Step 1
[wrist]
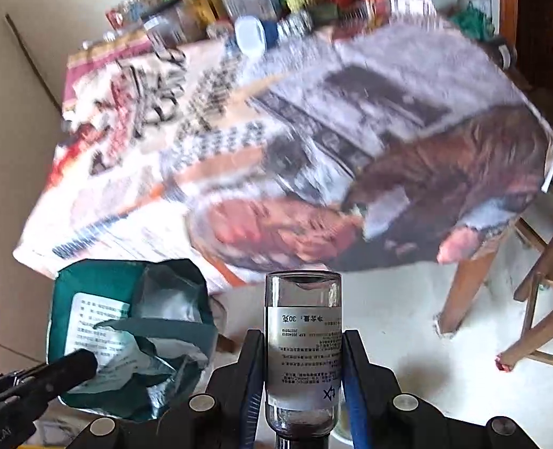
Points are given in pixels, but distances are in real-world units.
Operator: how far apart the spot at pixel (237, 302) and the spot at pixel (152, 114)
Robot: About 72.2 centimetres.
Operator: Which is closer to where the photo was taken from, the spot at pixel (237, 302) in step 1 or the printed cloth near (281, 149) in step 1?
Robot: The printed cloth near (281, 149) in step 1.
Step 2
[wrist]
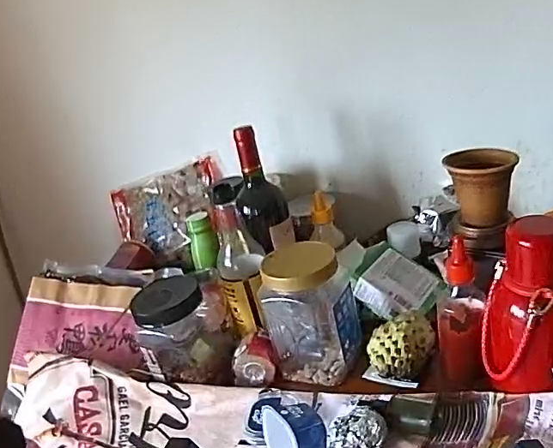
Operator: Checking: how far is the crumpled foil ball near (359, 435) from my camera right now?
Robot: About 48.0 centimetres.
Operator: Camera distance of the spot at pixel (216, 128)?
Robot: About 86.2 centimetres.
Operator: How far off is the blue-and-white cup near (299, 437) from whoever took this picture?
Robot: About 47.7 centimetres.
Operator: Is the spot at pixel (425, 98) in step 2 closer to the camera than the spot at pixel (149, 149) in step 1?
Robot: No.
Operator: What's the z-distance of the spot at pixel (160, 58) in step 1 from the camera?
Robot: About 55.9 centimetres.
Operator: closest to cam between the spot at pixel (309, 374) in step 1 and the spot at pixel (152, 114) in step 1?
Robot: The spot at pixel (309, 374) in step 1.
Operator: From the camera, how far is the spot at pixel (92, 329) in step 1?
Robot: About 15.9 centimetres.
